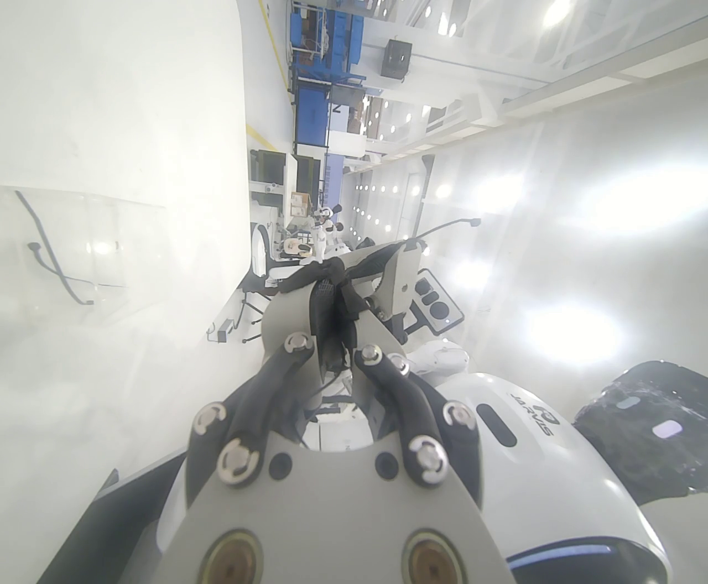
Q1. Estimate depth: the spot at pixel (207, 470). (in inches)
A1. The camera is separated from the spot at pixel (207, 470) by 2.6 in.

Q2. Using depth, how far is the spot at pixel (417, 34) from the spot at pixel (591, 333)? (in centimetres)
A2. Going straight from the spot at pixel (417, 34) to the spot at pixel (591, 333) covers 539.7 cm.

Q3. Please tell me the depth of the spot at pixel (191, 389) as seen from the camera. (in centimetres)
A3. The spot at pixel (191, 389) lies at roughly 186.3 cm from the camera.

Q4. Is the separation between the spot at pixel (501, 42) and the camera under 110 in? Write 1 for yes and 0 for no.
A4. 0

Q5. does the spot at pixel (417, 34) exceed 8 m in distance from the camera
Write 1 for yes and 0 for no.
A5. 0

